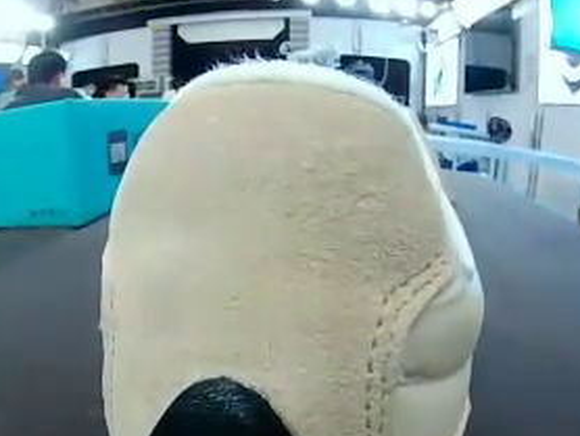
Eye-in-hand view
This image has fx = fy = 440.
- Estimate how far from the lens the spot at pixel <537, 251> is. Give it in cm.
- 40.9 cm
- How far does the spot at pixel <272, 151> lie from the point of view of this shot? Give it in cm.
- 6.6 cm
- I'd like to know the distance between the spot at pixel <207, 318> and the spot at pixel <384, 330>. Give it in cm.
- 2.6 cm
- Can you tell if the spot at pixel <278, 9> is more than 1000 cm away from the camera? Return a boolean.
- false
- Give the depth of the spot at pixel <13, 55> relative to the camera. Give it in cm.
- 574.1 cm
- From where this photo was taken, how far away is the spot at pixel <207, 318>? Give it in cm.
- 6.4 cm
